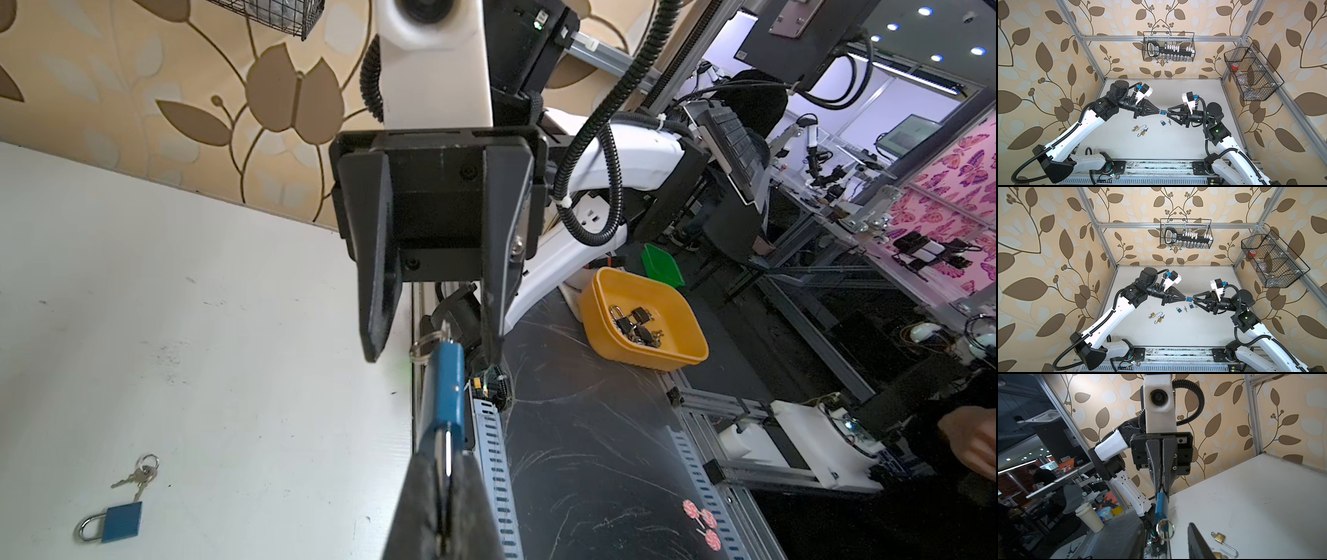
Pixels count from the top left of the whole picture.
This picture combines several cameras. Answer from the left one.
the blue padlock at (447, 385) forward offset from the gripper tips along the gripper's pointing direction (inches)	0.7
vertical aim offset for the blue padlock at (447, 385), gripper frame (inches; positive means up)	+0.5
